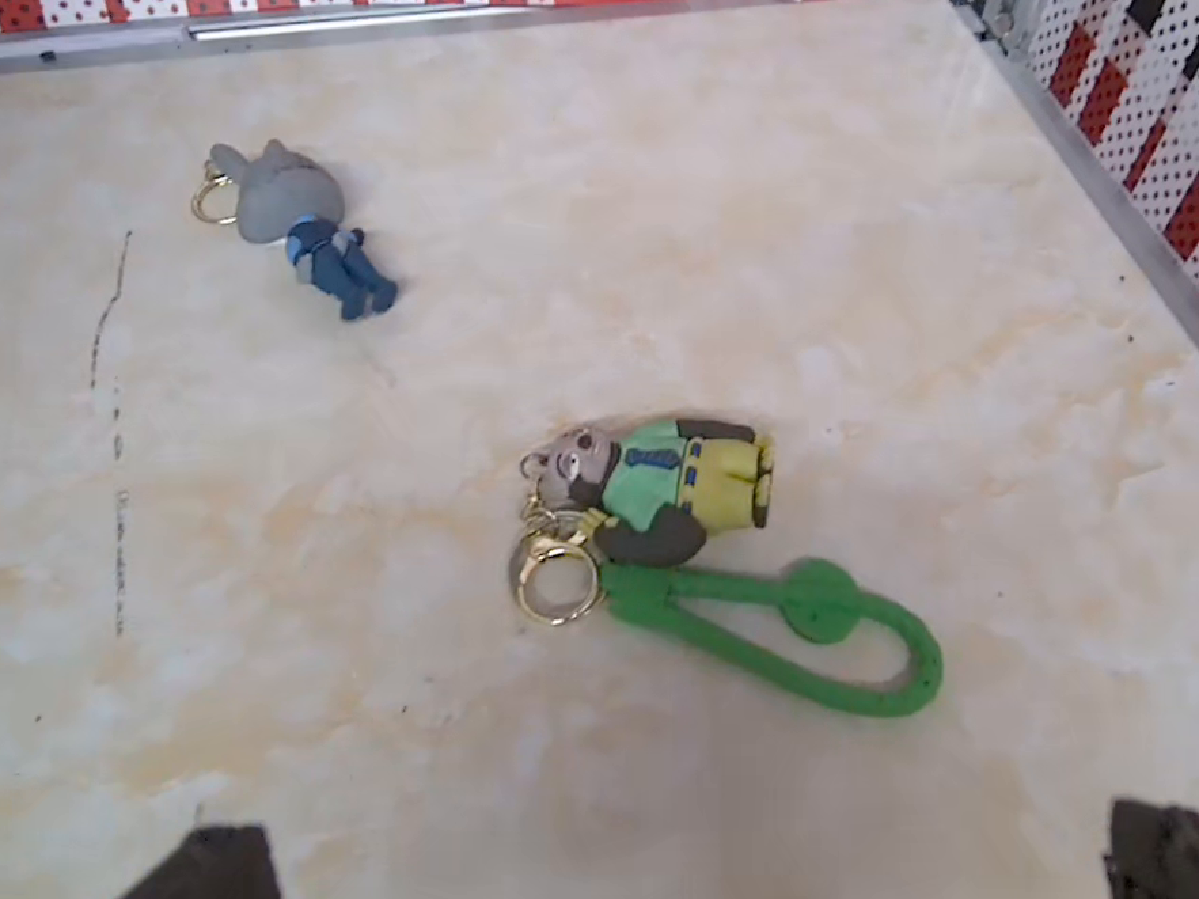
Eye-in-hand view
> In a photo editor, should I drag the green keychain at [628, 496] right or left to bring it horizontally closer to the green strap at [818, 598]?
Right
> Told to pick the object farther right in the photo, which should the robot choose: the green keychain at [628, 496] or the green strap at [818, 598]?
The green strap
